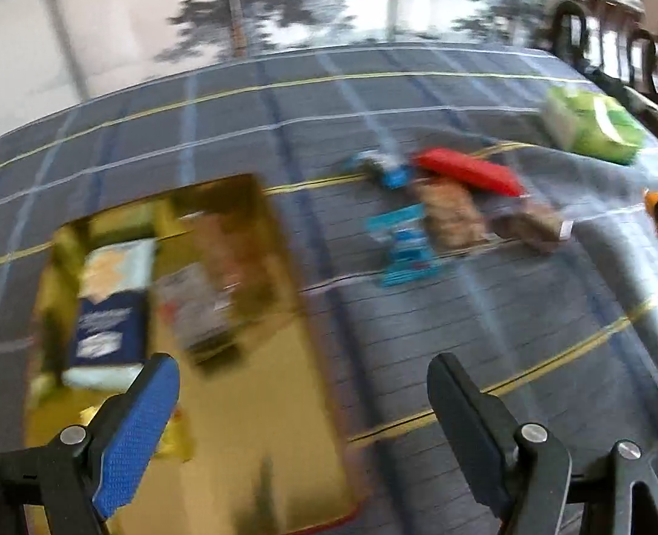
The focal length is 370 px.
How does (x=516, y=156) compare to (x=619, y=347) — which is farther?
(x=516, y=156)

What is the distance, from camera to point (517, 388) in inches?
8.55

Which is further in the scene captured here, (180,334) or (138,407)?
(180,334)

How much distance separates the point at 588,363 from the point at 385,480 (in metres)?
0.17

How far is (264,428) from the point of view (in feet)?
0.68

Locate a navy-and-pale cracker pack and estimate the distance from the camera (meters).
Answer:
(106, 313), 0.227 meters

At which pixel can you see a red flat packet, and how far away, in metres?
[467,171], 0.310 metres

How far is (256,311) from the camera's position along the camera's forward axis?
248 mm

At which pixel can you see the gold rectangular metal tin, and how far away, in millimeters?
(294,465), 193 millimeters

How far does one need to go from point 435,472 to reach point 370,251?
166 millimetres

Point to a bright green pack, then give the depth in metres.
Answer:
[594,125], 0.347 metres

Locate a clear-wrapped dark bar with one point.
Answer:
(197, 307)

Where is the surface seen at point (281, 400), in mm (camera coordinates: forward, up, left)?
(217, -81, 28)

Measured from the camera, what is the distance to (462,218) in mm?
284

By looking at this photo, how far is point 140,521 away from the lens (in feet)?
0.54

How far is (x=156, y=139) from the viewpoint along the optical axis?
0.39m

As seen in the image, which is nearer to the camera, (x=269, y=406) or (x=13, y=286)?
(x=269, y=406)

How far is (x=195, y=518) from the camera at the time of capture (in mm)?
169

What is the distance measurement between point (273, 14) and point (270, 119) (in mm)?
679

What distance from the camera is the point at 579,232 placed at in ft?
0.99

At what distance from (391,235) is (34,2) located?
42.09 inches

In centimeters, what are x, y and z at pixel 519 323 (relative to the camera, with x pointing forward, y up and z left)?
(24.7, -4.2, -14.0)
